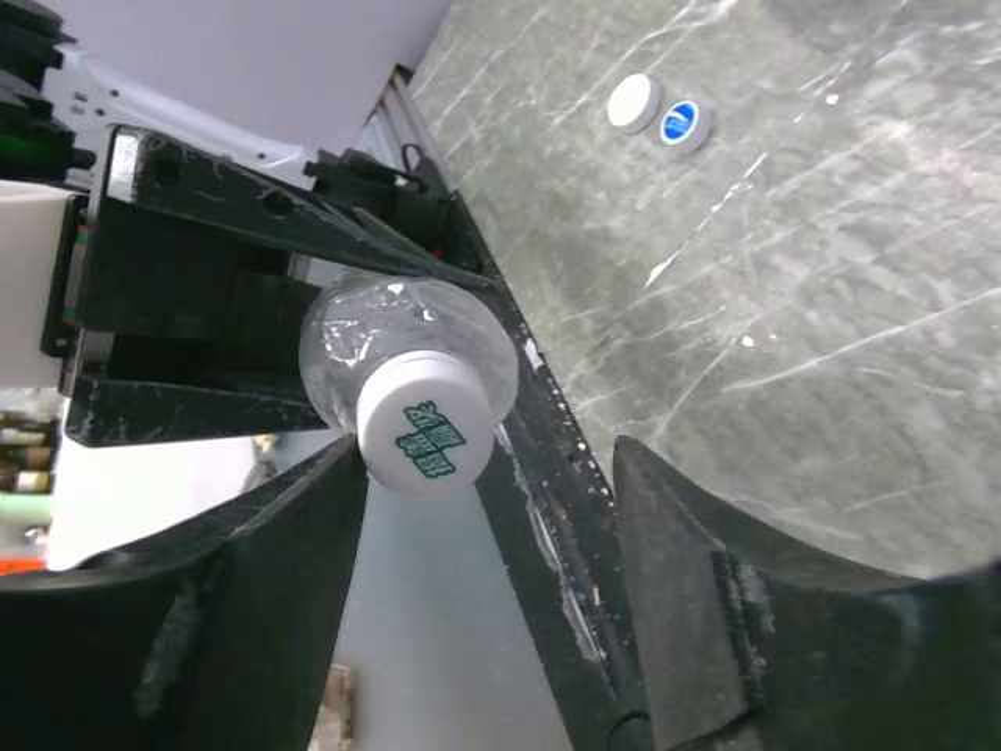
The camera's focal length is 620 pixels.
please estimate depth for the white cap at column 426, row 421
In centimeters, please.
The depth is 13.0cm.

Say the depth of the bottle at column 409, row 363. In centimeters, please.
It's about 13.3cm away.

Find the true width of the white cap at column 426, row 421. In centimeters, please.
That'd be about 2.8cm.

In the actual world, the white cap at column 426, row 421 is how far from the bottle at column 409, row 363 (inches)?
Close to 0.5in.

